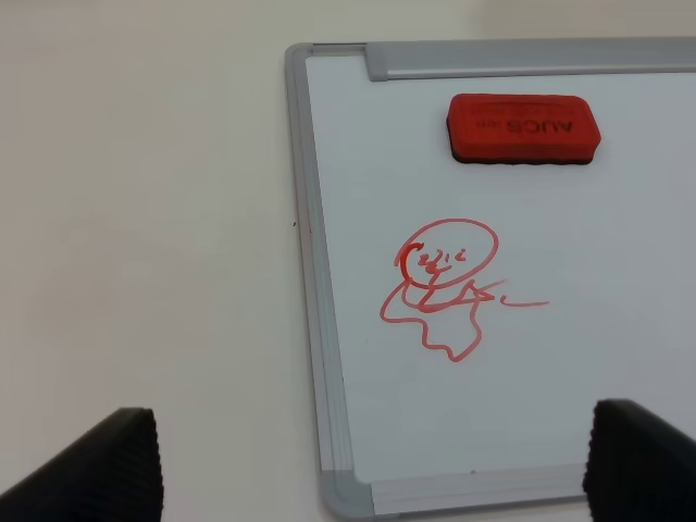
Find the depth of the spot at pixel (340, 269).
16.6 in.
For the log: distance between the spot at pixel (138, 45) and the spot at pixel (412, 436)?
15.7 in.
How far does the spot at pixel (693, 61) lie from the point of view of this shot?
22.8 in.
